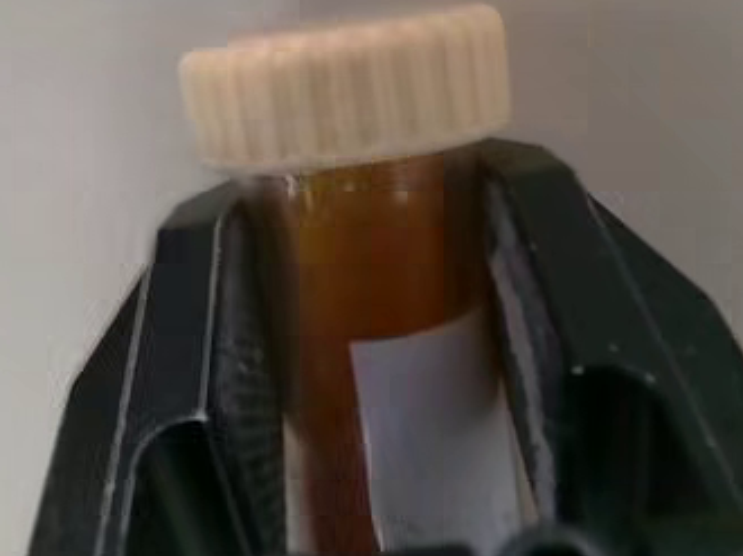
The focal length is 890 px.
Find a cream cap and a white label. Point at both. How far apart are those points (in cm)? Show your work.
Cream cap: pixel (343, 86), depth ≈ 8.3 cm
White label: pixel (433, 426), depth ≈ 8.7 cm
Gap in the image plane ≈ 3.4 cm
Depth gap = 8.7 − 8.3 = 0.4 cm
Distance = √(gap in the image plane² + depth gap²) = √(3.4² + 0.4²) = 3.4 cm
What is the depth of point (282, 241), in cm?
9.0
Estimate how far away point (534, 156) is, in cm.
9.1
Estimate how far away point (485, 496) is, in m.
0.09
